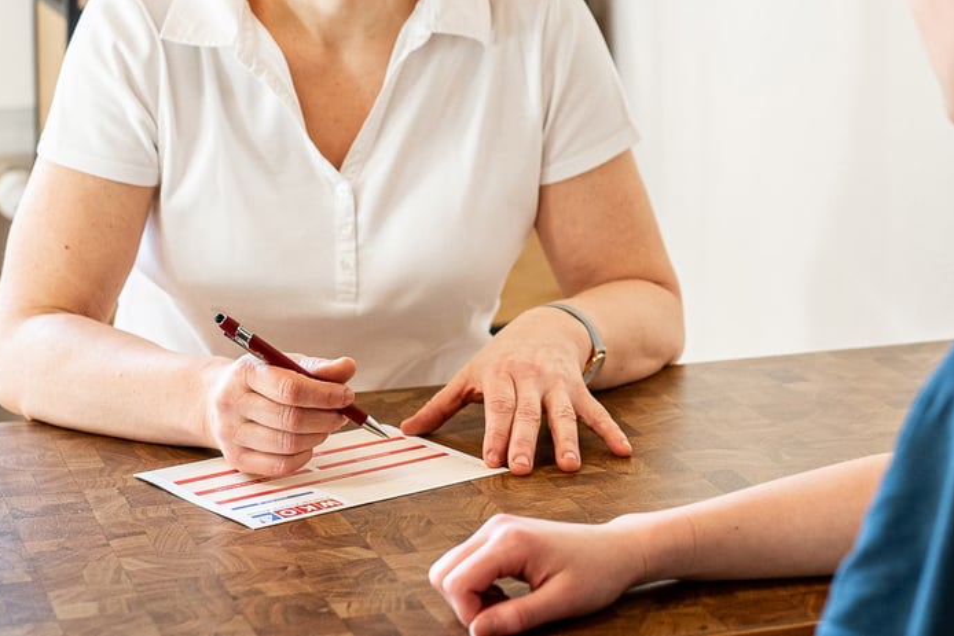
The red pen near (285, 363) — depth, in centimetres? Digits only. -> 173
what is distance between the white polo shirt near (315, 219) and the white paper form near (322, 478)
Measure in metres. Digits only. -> 0.32
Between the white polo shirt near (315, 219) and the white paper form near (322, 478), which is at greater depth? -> white polo shirt
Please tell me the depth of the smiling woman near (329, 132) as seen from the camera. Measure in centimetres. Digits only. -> 203
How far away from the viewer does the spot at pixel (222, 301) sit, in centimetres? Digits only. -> 200
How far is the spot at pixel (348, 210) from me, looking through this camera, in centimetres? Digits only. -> 200
